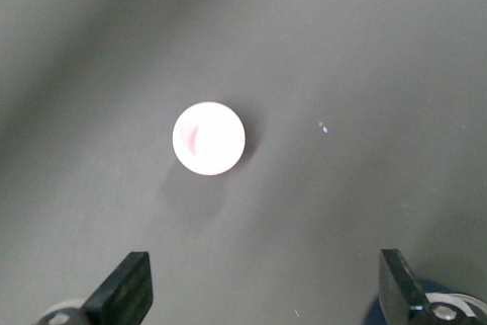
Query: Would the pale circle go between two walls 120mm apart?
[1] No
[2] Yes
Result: [2] Yes
